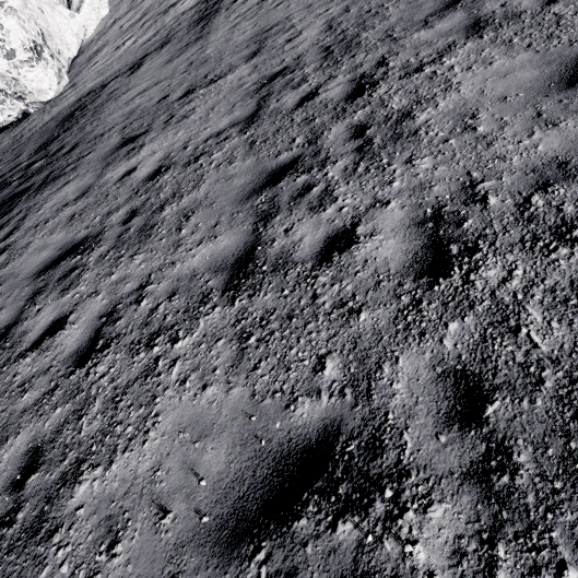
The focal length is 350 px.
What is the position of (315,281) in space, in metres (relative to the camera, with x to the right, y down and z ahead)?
(0.26, -0.08, 3.67)

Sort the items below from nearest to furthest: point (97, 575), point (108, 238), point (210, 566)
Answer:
point (210, 566) → point (97, 575) → point (108, 238)

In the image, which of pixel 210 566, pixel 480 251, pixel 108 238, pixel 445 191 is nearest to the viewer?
pixel 210 566

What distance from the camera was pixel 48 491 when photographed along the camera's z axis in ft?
10.4

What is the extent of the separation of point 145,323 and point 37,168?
10.1 meters

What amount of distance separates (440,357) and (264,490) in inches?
64.9

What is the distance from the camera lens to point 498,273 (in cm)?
302

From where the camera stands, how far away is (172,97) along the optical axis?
994 cm

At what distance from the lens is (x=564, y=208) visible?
3207mm

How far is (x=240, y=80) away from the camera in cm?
869

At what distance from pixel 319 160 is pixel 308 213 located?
3.86 feet

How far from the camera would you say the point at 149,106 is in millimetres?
10263

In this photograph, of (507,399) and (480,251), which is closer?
(507,399)

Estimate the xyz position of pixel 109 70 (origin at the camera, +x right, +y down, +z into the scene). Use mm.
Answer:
(-8563, -10399, 16233)

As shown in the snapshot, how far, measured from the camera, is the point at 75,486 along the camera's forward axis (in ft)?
10.2

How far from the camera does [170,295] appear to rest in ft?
14.3

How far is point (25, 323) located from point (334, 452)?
16.8 feet

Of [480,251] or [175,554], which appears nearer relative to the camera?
[175,554]

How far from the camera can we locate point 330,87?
6538 mm

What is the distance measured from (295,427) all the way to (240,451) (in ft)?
1.60

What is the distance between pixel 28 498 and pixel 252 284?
298 cm

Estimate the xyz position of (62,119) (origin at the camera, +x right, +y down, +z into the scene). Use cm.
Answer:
(-939, -701, 1402)
